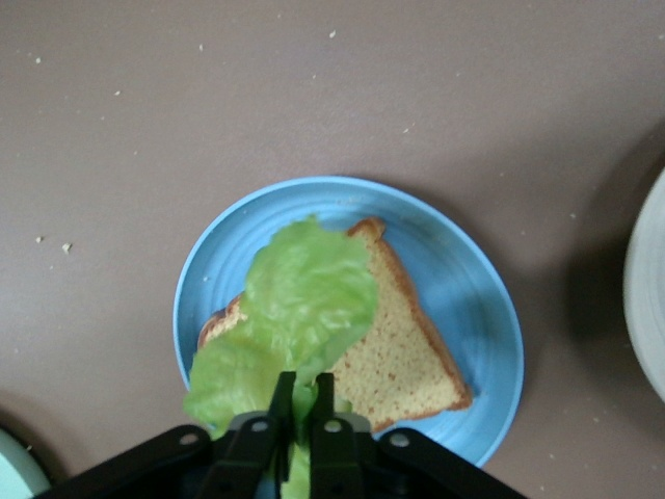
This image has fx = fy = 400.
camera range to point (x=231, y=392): 0.175 metres
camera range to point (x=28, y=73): 0.268 metres
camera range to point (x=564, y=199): 0.199 metres
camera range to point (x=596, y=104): 0.188 metres
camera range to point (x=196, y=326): 0.246 metres
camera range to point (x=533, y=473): 0.234 metres
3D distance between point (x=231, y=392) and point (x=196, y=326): 0.082 metres
